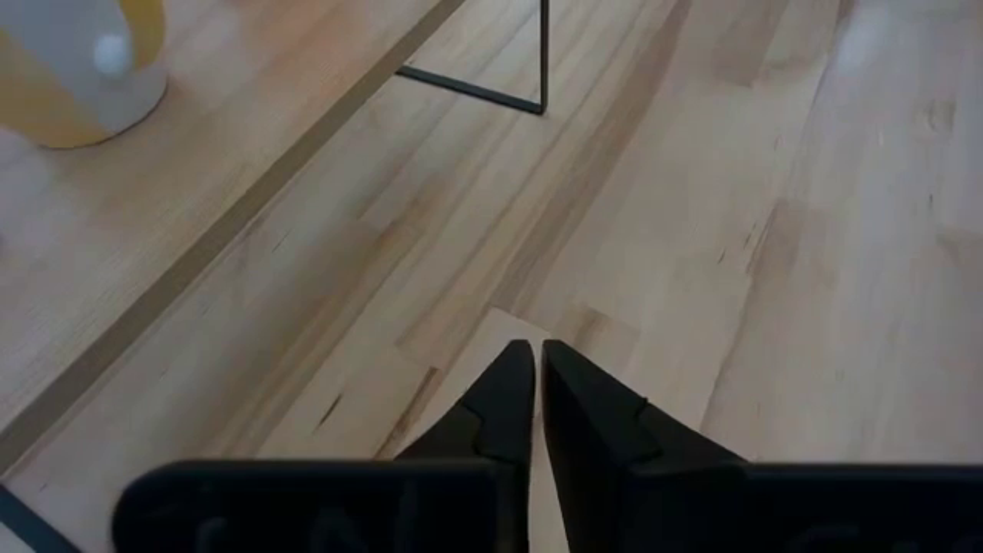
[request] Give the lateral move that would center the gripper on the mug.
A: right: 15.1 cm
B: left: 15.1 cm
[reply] B
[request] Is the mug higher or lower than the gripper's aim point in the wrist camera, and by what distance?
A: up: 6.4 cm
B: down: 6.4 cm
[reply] A
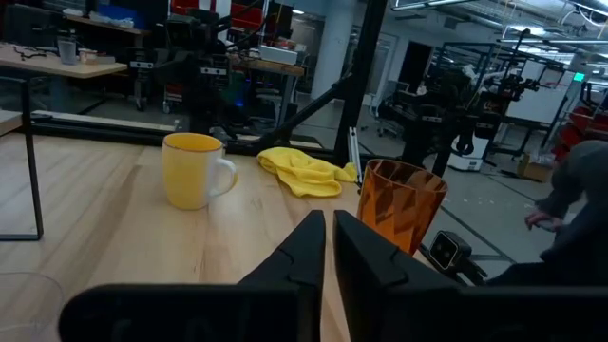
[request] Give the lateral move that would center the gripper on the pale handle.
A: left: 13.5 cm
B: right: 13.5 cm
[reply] A
